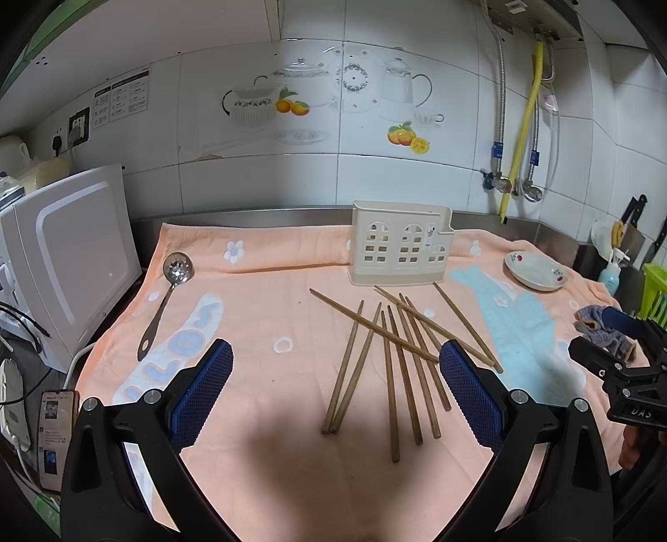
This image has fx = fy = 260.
Operator: what is distance between pixel <442, 161> and the cream holder at <400, 246>
(in cm) Tell me briefly.
Robot: Roughly 25.3 cm in a straight line.
Operator: depth check: pixel <442, 161> vs the cream holder at <400, 246>, which is farther
Answer in a sentence.
Robot: Pixel <442, 161> sits farther back.
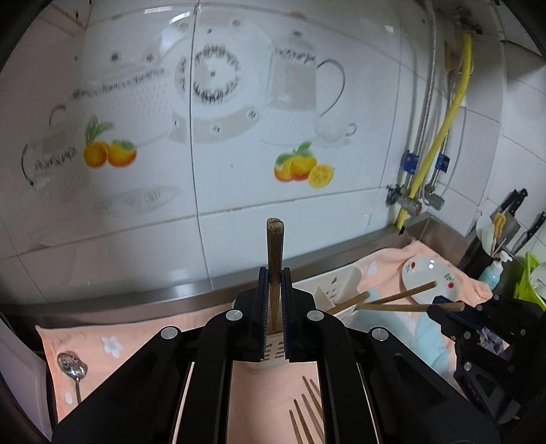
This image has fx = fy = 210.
Operator: what is distance between the brown chopstick at <274, 252> and pixel <253, 257>
(in cm) Tell me briefly.
Robot: Roughly 22.4 cm in a straight line.
Operator: depth check: the brown chopstick at <274, 252> vs pixel <309, 154>, which is farther
Answer in a sentence.
Robot: Pixel <309, 154> sits farther back.
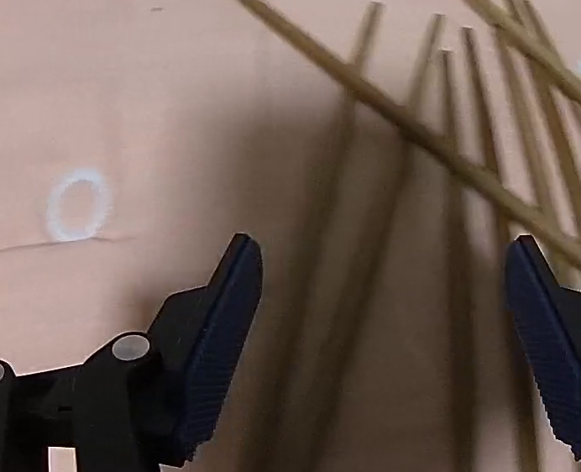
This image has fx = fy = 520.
Operator: what is distance between the chopsticks at <468, 165> and the cloth at <60, 43>
(in cm) Tell me briefly.
Robot: Roughly 18.4 cm in a straight line.
Operator: depth check: the chopsticks at <468, 165> vs pixel <230, 340>, which is farther
Answer in a sentence.
Robot: The chopsticks at <468, 165> sit farther back.
